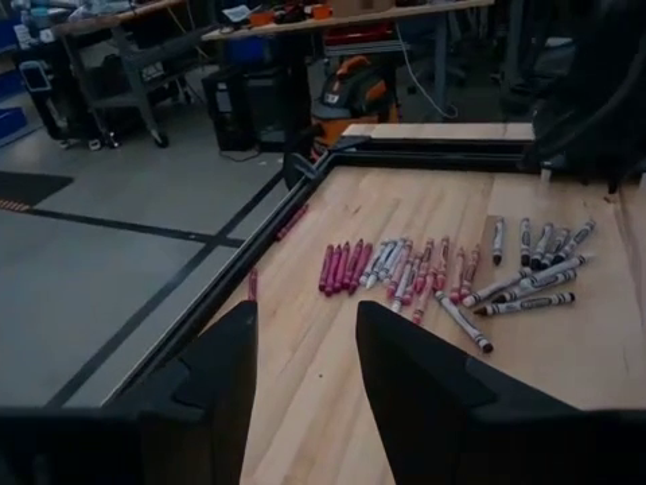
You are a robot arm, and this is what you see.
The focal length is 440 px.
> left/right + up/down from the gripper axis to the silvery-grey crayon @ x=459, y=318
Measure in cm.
Right 16.1 cm / down 14.7 cm
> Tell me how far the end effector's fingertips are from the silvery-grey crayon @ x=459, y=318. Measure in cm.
About 34.3 cm
